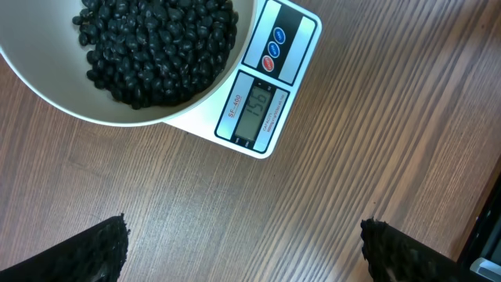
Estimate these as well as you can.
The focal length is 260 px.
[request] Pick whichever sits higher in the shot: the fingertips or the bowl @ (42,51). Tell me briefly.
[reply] The bowl @ (42,51) is higher in the shot.
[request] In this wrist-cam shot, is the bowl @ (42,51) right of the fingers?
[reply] no
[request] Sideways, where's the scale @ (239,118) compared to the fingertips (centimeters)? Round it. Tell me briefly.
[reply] Should be 1 cm left.
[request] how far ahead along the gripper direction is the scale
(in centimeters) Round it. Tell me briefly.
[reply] Approx. 16 cm.
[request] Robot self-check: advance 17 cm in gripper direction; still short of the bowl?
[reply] no
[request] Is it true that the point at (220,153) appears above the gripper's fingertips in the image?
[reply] Yes.
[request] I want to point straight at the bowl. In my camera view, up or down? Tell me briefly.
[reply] Nudge it up.
